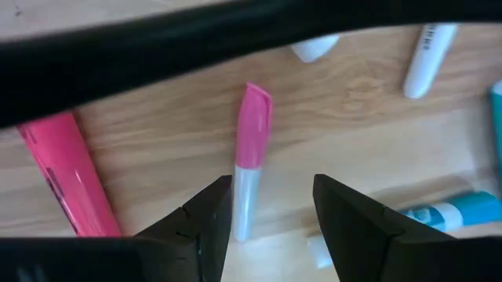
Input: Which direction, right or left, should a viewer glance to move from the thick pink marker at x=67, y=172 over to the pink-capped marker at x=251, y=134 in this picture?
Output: Right.
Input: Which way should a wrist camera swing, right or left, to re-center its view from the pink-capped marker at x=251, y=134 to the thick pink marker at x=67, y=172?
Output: Left.
